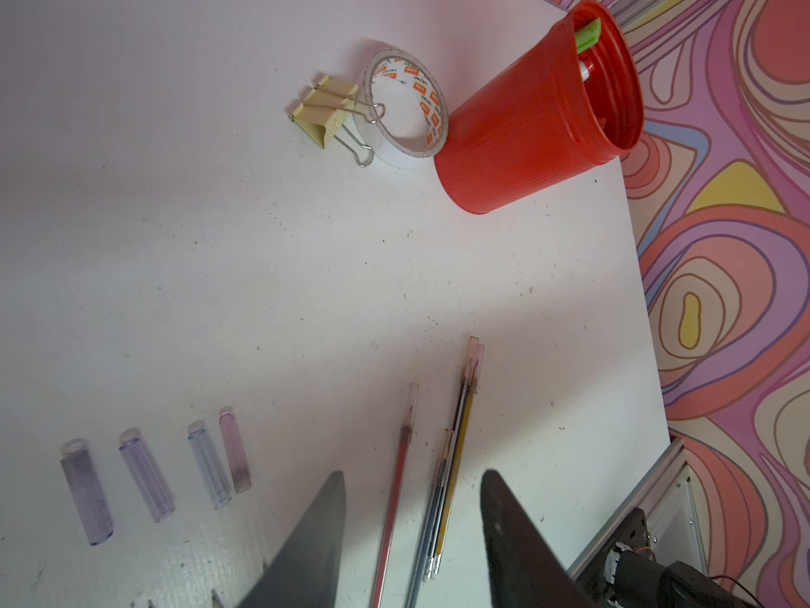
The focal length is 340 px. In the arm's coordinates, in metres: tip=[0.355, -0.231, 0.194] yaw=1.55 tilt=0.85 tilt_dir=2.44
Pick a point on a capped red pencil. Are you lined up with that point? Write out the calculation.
Capped red pencil: at (394, 499)
Where the gripper would land if lowered straight down: (265, 410)
Gap right in the image ≈ 0.107 m
Gap up in the image ≈ -0.077 m
Image right, in the arm's axes = (cos(yaw), sin(yaw)) = (cos(1.55), sin(1.55)) = (0.021, 1.000)
Image up, in the arm's axes = (-sin(yaw), cos(yaw)) = (-1.000, 0.021)
Move = gap right × image right + gap up × image up = 0.107 × (0.021, 1.000) + (-0.077) × (-1.000, 0.021) = (0.079, 0.105) m
Goal = tip + move = (0.355, -0.231) + (0.079, 0.105) = (0.434, -0.126) m
Length of the move = √(0.079² + 0.105²) = 0.131 m
Lined up (within 0.02 m)? 0.131 ≥ 0.02, so no
